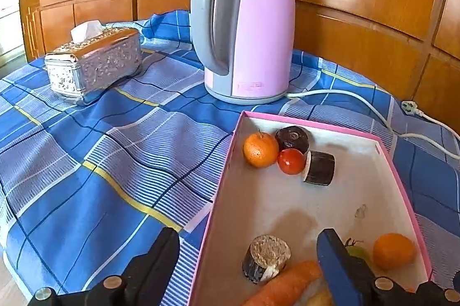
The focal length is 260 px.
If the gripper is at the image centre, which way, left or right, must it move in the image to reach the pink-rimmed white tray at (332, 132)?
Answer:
right
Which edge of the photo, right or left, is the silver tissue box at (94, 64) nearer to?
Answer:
left
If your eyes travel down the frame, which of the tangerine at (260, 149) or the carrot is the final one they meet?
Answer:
the carrot
